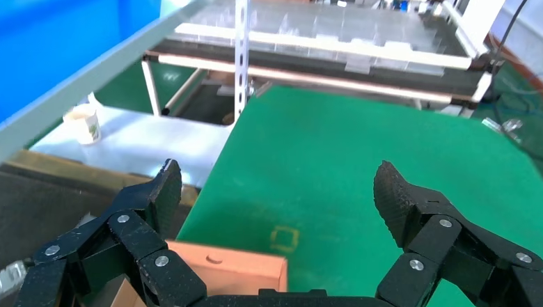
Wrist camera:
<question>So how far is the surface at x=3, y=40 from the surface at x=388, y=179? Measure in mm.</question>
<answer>about 204 mm</answer>
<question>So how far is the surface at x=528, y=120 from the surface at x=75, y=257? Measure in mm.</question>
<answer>about 3016 mm</answer>
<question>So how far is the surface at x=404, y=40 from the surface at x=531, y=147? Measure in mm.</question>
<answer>about 1743 mm</answer>
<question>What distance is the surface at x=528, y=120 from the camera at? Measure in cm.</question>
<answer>about 232.8 cm</answer>
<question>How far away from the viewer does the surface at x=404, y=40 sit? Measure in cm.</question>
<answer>about 103.1 cm</answer>
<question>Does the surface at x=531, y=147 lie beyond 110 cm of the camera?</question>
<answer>yes</answer>
